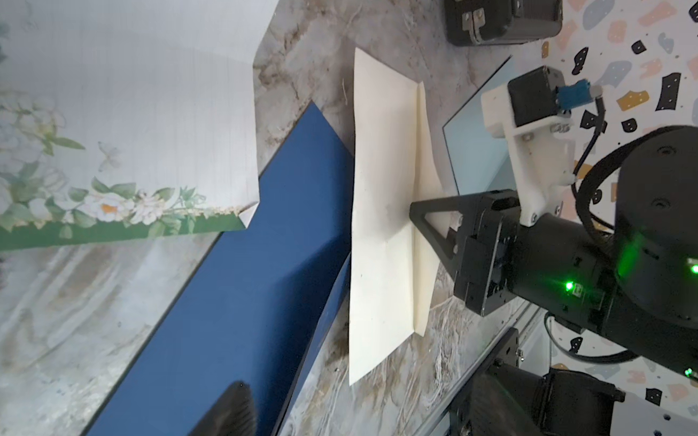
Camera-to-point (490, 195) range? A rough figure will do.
The z-distance from the camera to point (490, 195) is 25 cm.
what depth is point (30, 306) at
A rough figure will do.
The picture puts point (30, 306) at a depth of 15 cm.
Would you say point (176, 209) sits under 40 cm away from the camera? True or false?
true
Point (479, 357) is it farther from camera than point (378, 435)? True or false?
true
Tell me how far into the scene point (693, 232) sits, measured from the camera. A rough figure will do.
Looking through the camera, point (693, 232) is about 13 cm away.
